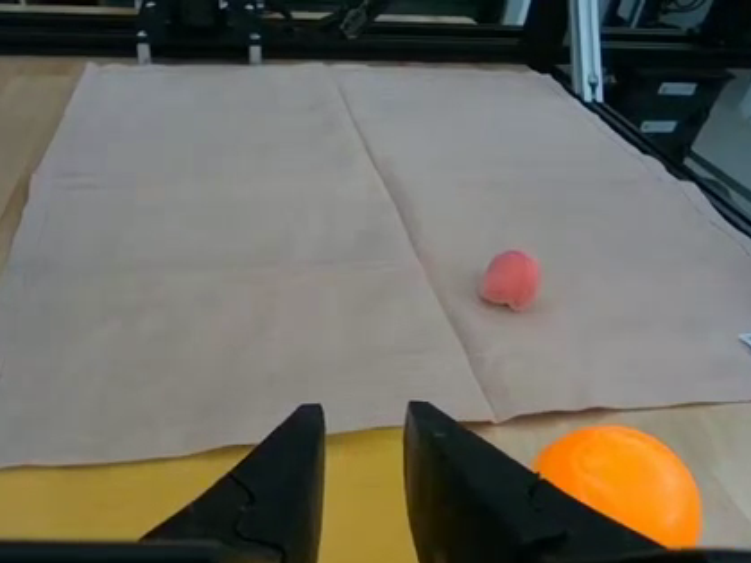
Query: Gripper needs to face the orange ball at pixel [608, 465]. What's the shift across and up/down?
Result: Right 85 mm; down 50 mm
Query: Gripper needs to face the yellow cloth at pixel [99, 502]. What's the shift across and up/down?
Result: Left 88 mm; down 76 mm
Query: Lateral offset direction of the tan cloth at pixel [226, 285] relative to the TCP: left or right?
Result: Left
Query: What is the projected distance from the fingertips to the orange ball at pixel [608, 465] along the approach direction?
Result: About 64 mm
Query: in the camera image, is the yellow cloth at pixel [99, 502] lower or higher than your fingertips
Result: Lower
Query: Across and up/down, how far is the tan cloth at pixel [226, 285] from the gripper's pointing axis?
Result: Left 57 mm; down 29 mm
